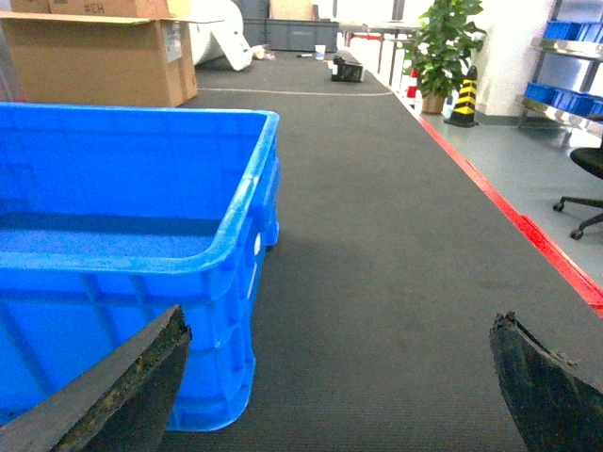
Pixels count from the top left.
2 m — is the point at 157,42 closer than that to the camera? yes
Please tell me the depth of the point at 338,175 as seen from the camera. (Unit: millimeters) 765
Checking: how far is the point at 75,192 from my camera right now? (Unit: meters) 0.525
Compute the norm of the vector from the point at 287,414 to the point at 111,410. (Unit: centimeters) 27.0
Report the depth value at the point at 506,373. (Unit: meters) 0.095
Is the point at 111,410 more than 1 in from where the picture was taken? yes
